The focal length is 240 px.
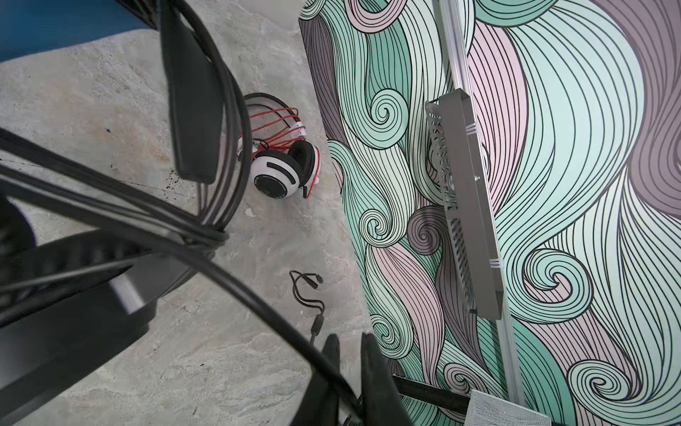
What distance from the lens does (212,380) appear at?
1.299 feet

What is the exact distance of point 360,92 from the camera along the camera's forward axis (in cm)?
66.8

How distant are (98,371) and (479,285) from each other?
57.4cm

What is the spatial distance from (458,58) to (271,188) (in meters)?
0.462

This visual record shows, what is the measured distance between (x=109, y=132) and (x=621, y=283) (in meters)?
0.889

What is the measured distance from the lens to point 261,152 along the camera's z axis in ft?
1.511

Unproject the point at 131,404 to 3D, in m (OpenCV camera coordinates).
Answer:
(-0.290, 0.240, 0.316)

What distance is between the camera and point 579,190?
460 millimetres

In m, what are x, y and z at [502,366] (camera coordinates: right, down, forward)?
(0.380, 0.369, 0.599)

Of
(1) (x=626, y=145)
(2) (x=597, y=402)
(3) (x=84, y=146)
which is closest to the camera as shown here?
(3) (x=84, y=146)

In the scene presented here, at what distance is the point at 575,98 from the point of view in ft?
1.436

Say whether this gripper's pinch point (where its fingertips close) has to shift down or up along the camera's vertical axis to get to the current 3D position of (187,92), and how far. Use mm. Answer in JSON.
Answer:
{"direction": "up", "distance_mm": 106}

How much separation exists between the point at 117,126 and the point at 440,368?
0.886 metres

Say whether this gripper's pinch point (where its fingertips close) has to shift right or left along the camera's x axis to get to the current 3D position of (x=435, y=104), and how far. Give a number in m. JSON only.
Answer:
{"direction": "right", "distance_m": 0.155}

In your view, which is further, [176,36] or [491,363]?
[491,363]

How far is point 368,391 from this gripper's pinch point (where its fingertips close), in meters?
0.028

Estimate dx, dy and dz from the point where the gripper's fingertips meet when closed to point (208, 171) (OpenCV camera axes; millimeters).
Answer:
(-75, -69, 34)

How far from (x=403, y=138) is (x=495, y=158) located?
0.715 ft

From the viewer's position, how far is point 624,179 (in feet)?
1.394

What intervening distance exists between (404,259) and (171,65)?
664mm

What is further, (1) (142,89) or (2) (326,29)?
(2) (326,29)

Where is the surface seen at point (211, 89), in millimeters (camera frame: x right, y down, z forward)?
(-78, -63, 135)

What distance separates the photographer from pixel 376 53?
2.047 feet

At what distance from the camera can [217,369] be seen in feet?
1.330

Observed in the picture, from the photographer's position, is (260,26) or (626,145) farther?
(260,26)

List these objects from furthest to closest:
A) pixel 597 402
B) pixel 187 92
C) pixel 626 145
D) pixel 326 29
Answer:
pixel 326 29, pixel 597 402, pixel 626 145, pixel 187 92

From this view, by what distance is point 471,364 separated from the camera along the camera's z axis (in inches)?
25.50
